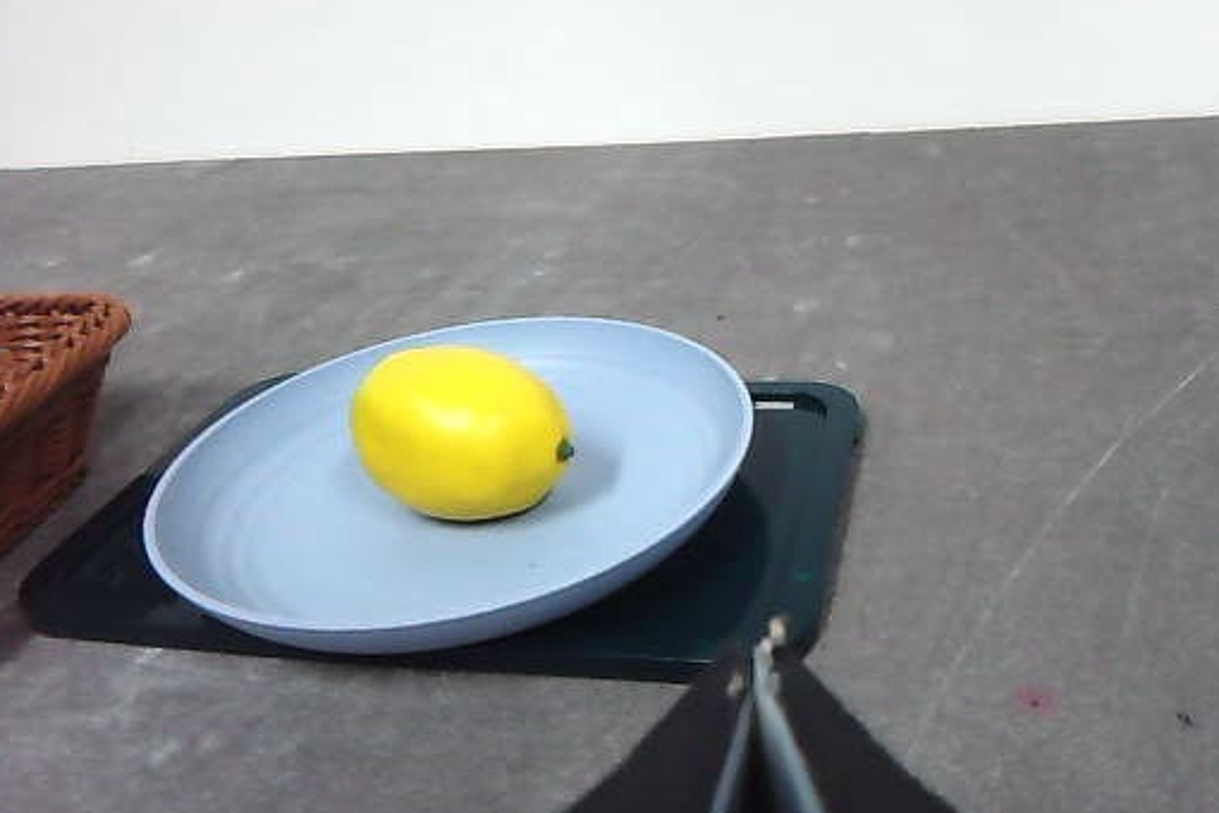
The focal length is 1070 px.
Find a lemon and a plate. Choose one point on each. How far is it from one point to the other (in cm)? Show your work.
Lemon: at (462, 431), depth ≈ 33.7 cm
Plate: at (266, 527), depth ≈ 37.2 cm
Offset in the image plane ≈ 8.3 cm
Depth offset = 37.2 - 33.7 = 3.5 cm
Straight-line distance = √(offset in the image plane² + depth offset²) = √(8.3² + 3.5²) = 9.0 cm
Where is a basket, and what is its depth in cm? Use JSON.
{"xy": [22, 484], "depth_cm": 38.4}
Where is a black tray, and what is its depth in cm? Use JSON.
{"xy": [761, 560], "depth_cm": 34.1}
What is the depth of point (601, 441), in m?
0.40
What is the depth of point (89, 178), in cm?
80.3
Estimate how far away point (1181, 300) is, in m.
0.48
